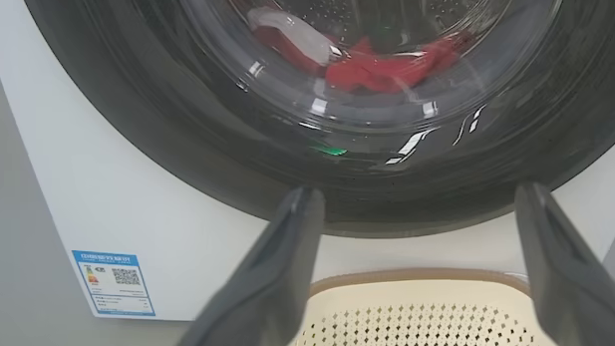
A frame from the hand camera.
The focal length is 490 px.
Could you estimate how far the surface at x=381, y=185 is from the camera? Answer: ~41.8 centimeters
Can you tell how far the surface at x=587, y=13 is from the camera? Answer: ~30.2 centimeters
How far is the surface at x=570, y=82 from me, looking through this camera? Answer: ~33.0 centimeters
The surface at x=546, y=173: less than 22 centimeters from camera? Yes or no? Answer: No
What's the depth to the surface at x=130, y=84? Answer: ~39.4 centimeters
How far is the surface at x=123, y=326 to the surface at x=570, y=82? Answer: ~57.2 centimeters
